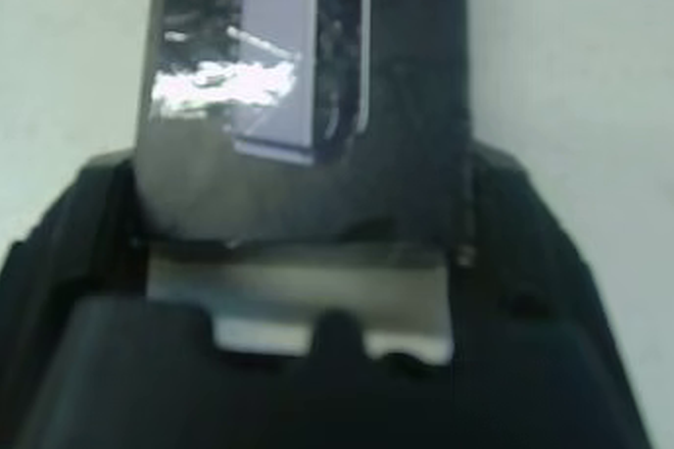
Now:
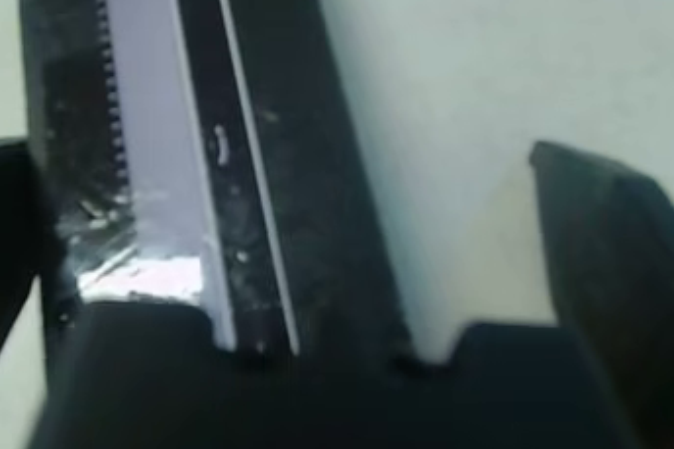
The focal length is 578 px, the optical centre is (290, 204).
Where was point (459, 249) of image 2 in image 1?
[495, 140]
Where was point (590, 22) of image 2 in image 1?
[652, 4]
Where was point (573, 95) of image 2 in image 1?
[624, 52]
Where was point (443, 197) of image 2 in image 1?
[492, 97]
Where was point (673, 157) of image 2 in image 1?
out of view
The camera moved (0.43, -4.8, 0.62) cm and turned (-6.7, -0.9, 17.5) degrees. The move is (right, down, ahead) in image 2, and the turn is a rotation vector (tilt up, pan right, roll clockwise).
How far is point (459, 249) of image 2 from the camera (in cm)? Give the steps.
In image 1: (495, 140)
Lens distortion: small
With the camera's turn undone = (495, 140) rotated by (6.7, 0.9, -17.5) degrees = (471, 8)
Shift in y = 8 − 249 = -241 px
Pixels from centre = 8 − 204 = -196 px
Depth = (focal length × move down − pixels from centre × move ahead) / shift = (578 × (-4.8) − (-196) × 0.62) / (-241) = (-2774.4 − (-121.52)) / (-241) = -2652.88 / (-241) = 11.0 cm
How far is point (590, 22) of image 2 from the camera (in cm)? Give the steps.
In image 1: (652, 4)
Lens distortion: small
With the camera's turn undone = (652, 4) rotated by (6.7, 0.9, -17.5) degrees = (594, -187)
Shift in y = -187 − 22 = -209 px
Pixels from centre = -187 − 204 = -391 px
Depth = (focal length × move down − pixels from centre × move ahead) / shift = (578 × (-4.8) − (-391) × 0.62) / (-209) = (-2774.4 − (-242.42)) / (-209) = -2531.98 / (-209) = 12.1 cm
